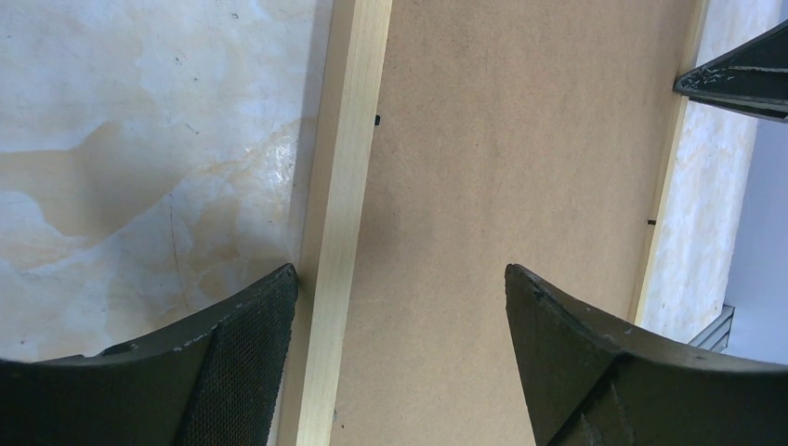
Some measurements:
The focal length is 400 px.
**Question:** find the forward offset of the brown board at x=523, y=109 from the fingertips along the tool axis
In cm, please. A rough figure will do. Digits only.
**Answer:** 10

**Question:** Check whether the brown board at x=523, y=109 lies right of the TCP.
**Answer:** yep

